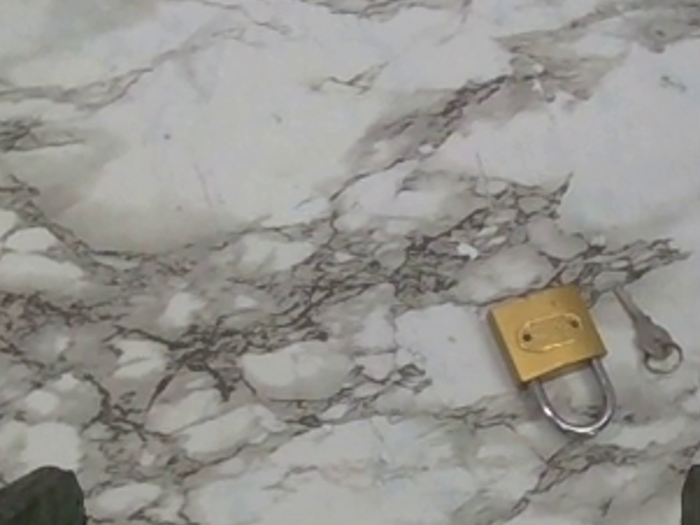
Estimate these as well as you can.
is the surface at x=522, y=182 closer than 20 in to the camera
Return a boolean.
True
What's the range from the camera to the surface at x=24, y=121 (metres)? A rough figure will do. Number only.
0.41
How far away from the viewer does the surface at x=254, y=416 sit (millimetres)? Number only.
361
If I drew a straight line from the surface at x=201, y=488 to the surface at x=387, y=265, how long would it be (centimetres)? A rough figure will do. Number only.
11
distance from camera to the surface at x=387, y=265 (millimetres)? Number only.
392
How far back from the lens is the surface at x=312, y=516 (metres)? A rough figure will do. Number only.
0.35
